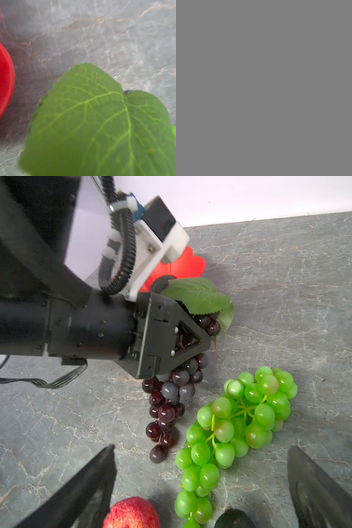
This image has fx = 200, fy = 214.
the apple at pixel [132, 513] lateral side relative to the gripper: left
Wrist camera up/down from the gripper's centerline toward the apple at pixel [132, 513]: down
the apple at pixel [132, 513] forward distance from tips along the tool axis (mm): 35
